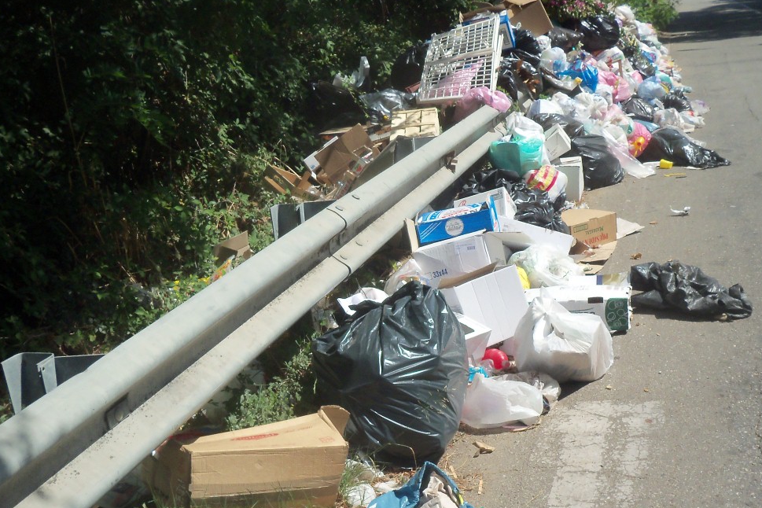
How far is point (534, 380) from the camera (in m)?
3.830
